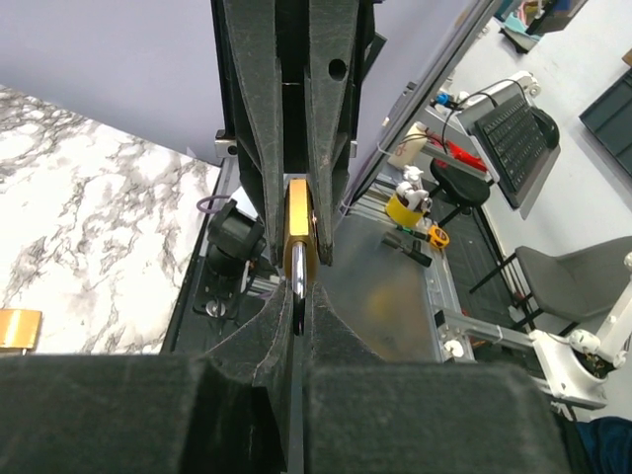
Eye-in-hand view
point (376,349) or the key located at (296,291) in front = The key located at (296,291)
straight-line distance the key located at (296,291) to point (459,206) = 75.4 inches
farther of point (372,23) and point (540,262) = Point (540,262)
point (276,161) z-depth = 6.1 inches
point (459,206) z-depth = 74.8 inches
